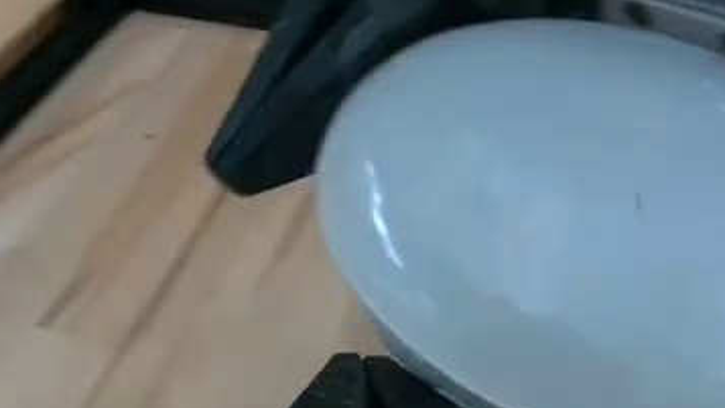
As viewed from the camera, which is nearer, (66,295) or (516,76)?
(516,76)

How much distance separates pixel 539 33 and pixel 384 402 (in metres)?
0.08

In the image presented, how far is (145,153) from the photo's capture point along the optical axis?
0.37 meters

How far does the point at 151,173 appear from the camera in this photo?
0.35 meters

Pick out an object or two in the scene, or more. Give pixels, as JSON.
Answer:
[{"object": "dome", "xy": [602, 236]}]

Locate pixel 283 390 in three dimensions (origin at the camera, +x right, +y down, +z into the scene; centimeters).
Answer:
(-3.3, 7.7, 26.3)

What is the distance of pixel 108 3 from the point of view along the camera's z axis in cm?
45.6

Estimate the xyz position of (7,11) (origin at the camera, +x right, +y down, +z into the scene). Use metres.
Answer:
(-0.271, -0.148, 0.487)

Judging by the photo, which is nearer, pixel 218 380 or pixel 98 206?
pixel 218 380

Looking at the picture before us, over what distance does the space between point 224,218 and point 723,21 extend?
245mm

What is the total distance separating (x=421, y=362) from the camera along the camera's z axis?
0.09m

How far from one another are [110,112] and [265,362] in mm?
204

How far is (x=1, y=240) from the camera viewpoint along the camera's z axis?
31.5 cm

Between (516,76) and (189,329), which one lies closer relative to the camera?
(516,76)

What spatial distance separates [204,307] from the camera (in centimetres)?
29.2

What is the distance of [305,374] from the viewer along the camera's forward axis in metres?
0.27

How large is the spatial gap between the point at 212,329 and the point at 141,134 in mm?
149

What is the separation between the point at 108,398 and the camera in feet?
0.84
